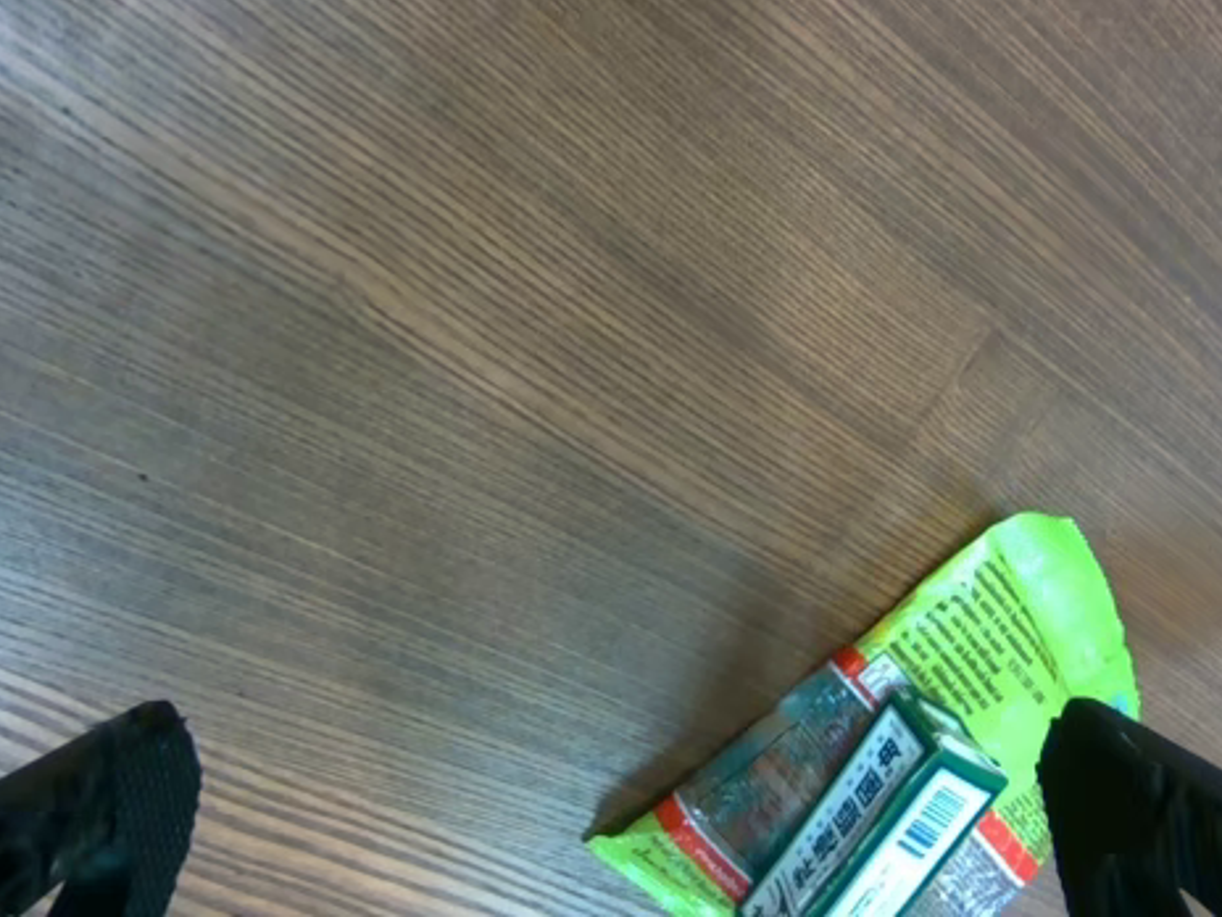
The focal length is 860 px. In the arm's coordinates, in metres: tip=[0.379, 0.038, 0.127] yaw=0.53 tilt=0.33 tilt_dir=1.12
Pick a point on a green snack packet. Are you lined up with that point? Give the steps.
Green snack packet: at (999, 639)
Where the gripper would land: (476, 430)
Gap right in the image ≈ 0.165 m
Gap up in the image ≈ -0.077 m
Image right, in the arm's axes = (cos(yaw), sin(yaw)) = (cos(0.53), sin(0.53)) = (0.863, 0.506)
Image up, in the arm's axes = (-sin(yaw), cos(yaw)) = (-0.506, 0.863)
Move = gap right · image right + gap up · image up = 0.165 · (0.863, 0.506) + (-0.077) · (-0.506, 0.863) = (0.181, 0.017) m
New position = tip + move = (0.379, 0.038) + (0.181, 0.017) = (0.560, 0.055) m
Distance to move = √(0.181² + 0.017²) = 0.182 m
Lined up (within 0.02 m)? 0.182 ≥ 0.02, so no
